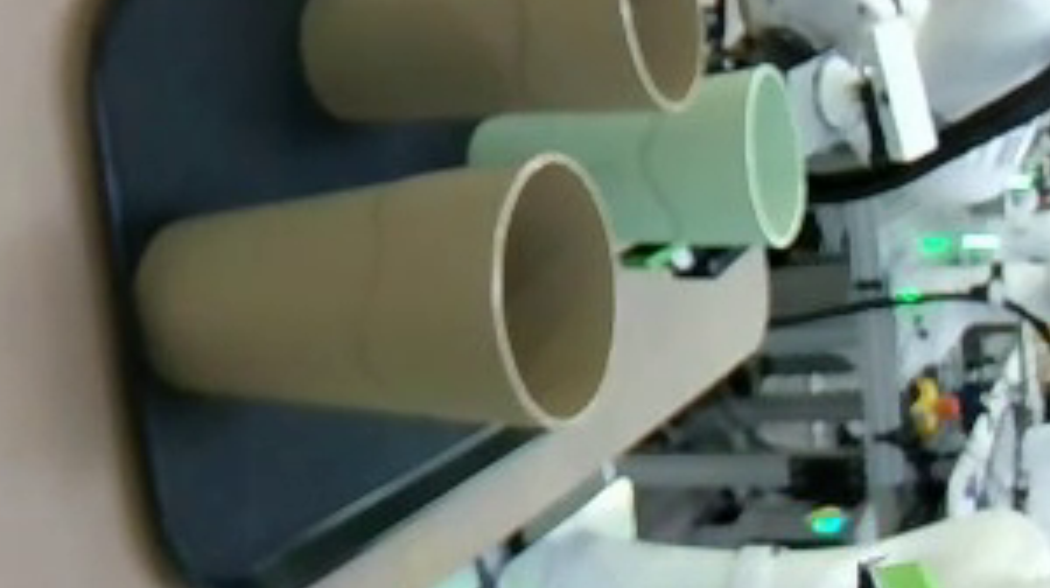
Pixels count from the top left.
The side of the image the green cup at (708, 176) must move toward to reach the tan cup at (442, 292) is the left.
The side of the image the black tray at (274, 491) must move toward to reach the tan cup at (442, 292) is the right.
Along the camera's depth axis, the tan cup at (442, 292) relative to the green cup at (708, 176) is closer.
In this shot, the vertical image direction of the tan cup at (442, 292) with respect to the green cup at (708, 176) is down.
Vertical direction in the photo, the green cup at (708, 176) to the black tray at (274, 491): down.
